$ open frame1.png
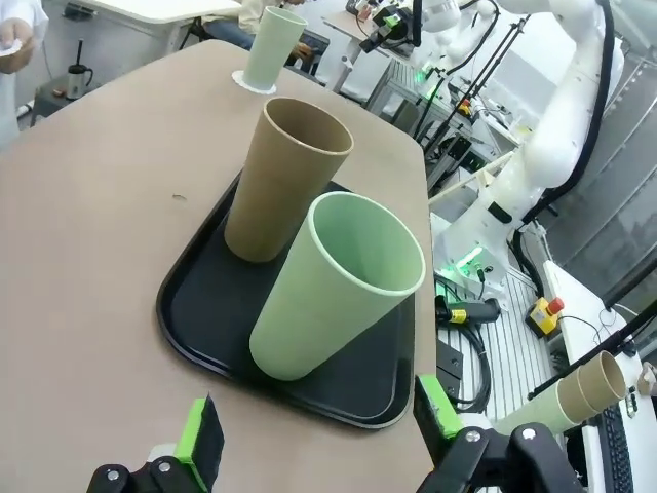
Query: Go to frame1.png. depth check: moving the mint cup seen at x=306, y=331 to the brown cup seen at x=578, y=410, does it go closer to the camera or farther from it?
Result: farther
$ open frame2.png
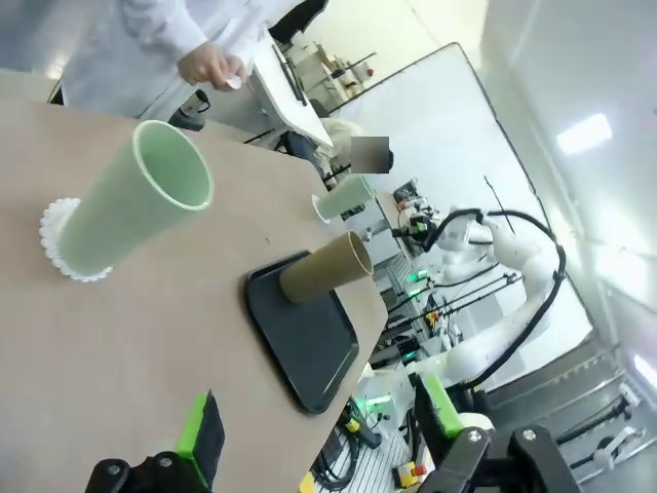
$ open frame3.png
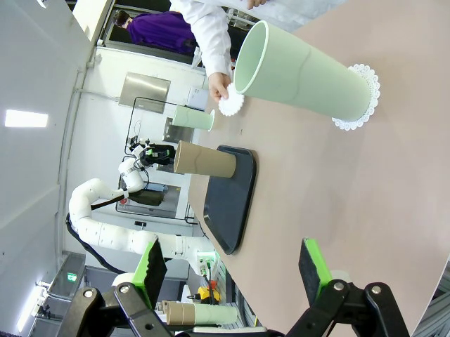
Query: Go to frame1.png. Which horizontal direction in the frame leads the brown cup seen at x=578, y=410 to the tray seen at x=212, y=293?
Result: left
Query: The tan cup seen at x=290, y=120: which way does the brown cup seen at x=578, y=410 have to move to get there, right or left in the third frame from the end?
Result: left
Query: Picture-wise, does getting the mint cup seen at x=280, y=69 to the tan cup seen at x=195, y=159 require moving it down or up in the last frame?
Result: down
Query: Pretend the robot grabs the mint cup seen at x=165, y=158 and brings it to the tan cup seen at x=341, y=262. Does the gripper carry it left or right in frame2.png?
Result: right
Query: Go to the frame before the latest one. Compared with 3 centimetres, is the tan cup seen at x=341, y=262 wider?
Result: Yes.
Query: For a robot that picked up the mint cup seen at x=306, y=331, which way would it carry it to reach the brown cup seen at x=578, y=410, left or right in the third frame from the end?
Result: right
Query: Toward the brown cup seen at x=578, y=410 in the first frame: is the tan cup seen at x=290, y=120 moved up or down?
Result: down
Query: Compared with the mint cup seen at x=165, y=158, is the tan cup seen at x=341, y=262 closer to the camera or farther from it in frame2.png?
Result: farther
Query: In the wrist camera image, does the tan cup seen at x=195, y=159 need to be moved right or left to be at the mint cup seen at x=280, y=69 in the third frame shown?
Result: right
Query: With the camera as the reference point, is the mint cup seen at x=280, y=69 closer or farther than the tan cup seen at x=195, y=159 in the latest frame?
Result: closer
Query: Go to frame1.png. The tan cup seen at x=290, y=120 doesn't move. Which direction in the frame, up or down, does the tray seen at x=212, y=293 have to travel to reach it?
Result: up
